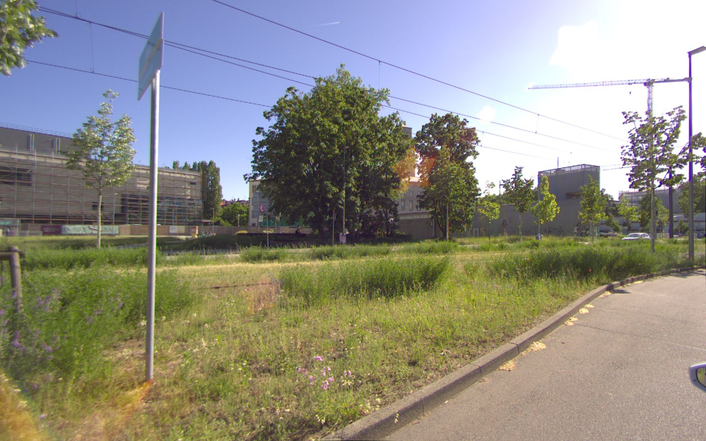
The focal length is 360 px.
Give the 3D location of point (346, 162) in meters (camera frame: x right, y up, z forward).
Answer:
(-0.84, 5.34, 33.03)

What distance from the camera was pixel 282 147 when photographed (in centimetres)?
3175

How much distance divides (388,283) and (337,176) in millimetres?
32264

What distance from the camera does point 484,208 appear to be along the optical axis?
4745 cm

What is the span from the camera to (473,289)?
7474 mm

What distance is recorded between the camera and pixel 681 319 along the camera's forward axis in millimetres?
5861

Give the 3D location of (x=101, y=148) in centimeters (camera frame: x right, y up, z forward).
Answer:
(-950, 268, 1355)

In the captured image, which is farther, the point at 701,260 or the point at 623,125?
the point at 701,260

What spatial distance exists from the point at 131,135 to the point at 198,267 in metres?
6.84

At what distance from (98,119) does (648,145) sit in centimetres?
2021

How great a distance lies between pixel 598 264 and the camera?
11.3 metres

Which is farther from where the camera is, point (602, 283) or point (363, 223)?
point (363, 223)

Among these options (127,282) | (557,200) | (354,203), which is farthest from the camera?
(557,200)

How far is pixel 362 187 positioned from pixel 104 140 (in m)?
28.2

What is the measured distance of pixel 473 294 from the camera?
6911mm

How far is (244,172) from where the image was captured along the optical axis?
29143mm

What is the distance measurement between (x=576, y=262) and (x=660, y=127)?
7.21 meters

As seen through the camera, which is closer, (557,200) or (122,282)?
(122,282)

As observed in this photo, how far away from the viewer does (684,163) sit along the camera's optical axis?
15347 millimetres

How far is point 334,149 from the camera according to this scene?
101ft

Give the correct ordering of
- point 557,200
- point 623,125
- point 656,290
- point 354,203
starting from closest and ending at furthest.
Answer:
point 656,290 < point 623,125 < point 354,203 < point 557,200

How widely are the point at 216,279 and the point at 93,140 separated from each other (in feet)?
27.2

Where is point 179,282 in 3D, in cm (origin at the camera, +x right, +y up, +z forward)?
(-264, -85, 541)
